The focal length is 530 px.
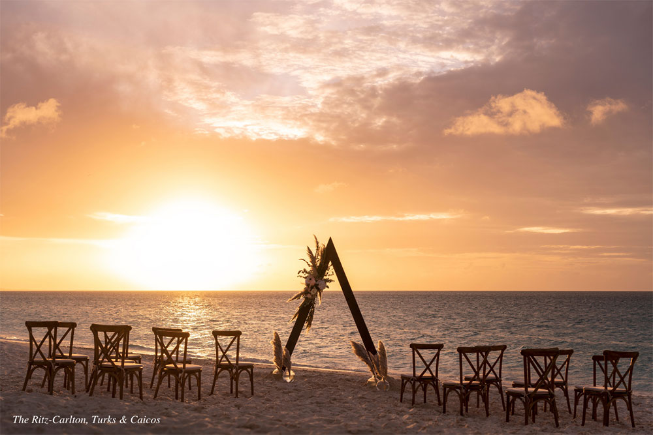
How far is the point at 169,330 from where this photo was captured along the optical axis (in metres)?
10.4

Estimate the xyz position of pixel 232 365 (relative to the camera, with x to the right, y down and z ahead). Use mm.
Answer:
(-1964, 3086, 10938)

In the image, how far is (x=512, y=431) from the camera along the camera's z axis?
915 centimetres

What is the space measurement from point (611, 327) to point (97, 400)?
193ft

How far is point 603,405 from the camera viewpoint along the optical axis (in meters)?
9.80

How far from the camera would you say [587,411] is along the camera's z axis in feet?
35.7

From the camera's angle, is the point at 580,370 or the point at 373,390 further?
the point at 580,370

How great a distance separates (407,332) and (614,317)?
1510 inches

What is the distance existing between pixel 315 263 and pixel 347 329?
29.8 metres

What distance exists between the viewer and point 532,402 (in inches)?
378

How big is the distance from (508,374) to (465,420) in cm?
1266

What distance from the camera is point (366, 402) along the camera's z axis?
1099 cm

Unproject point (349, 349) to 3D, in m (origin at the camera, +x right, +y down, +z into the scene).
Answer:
(1.20, 7.05, 28.09)

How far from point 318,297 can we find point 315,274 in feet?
2.00

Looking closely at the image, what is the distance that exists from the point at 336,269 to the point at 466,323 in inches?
1915

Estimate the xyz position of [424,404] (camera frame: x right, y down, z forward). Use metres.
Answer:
(2.02, 3.87, 10.90)

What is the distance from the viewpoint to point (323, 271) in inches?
525

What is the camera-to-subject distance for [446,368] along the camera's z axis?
2228 centimetres

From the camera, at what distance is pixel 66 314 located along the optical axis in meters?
69.4

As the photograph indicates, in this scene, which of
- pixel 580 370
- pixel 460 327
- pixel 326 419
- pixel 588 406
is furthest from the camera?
pixel 460 327

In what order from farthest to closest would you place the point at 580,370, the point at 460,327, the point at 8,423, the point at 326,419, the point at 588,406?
the point at 460,327 → the point at 580,370 → the point at 588,406 → the point at 326,419 → the point at 8,423

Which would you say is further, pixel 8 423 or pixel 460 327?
pixel 460 327

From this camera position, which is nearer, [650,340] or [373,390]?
[373,390]
